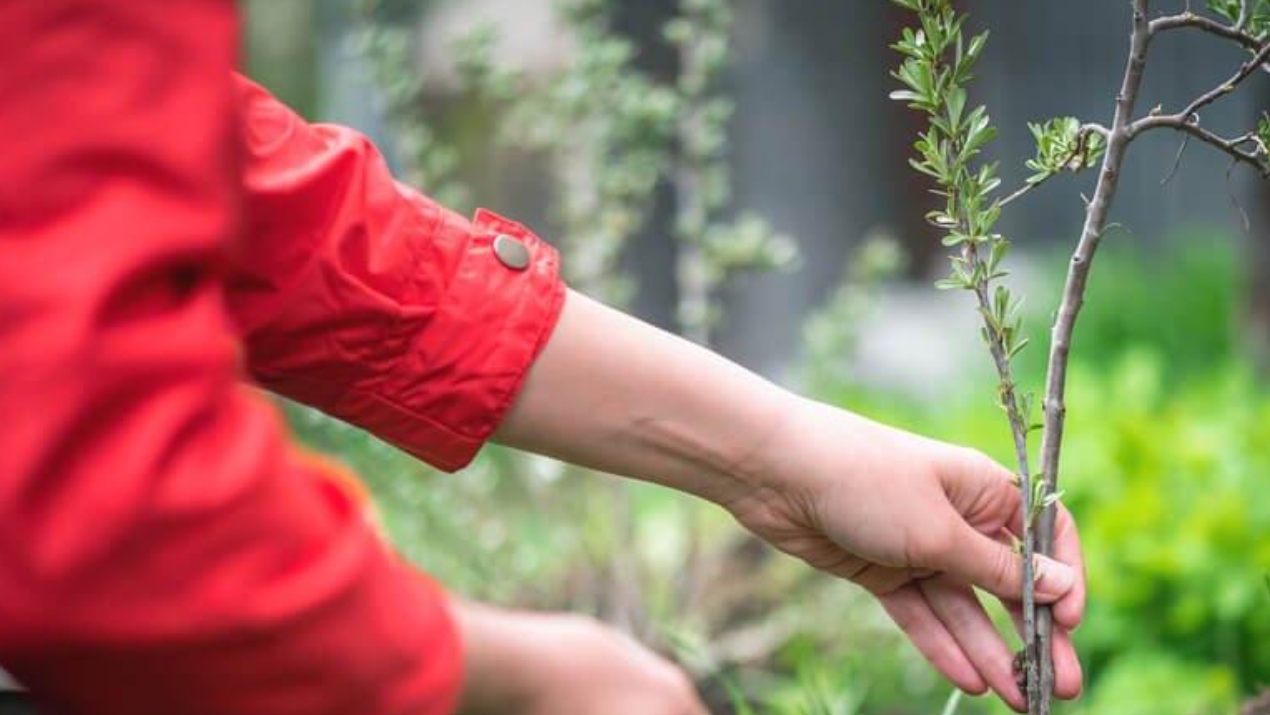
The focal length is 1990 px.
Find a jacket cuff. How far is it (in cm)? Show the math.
Pixel: (469, 341)
Edge pixels: (413, 451), (526, 228)
Apparent size = sqrt((526 - 413)^2 + (451 - 228)^2) = 250 px
True size: about 12.0 cm
Distance from the camera = focal length * true size / apparent size = 1990 * 12.0 / 250 = 95.5 cm
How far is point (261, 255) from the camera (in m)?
0.908
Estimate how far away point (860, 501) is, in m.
0.977
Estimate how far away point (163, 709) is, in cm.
72.1
